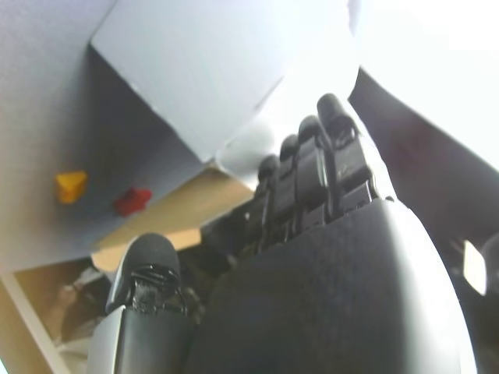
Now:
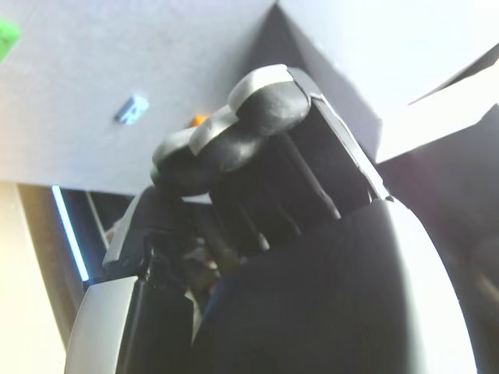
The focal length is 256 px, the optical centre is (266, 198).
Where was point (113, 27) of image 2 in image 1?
out of view
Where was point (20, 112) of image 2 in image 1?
out of view
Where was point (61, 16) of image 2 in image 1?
out of view
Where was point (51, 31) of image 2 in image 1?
out of view
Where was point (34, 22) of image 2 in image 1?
out of view
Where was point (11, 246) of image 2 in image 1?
out of view
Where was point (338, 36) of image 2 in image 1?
[151, 74]
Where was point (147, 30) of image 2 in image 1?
out of view
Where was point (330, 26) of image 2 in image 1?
[142, 64]
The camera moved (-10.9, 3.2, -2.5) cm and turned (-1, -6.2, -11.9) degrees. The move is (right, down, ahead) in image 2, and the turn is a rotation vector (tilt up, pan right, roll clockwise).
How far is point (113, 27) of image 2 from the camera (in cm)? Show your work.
In image 1: out of view, so can't triangulate
Depth by eye ≈ 20.7 cm
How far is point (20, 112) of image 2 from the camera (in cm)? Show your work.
In image 1: out of view, so can't triangulate
Depth by eye ≈ 22.7 cm
